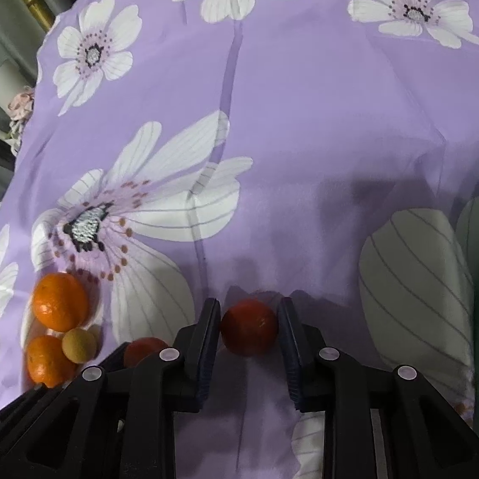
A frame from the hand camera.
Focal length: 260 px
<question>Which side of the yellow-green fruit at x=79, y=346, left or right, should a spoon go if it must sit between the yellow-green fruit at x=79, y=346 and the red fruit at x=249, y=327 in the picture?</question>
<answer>right</answer>
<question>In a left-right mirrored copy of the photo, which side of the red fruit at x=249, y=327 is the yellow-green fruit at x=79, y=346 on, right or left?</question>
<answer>right</answer>
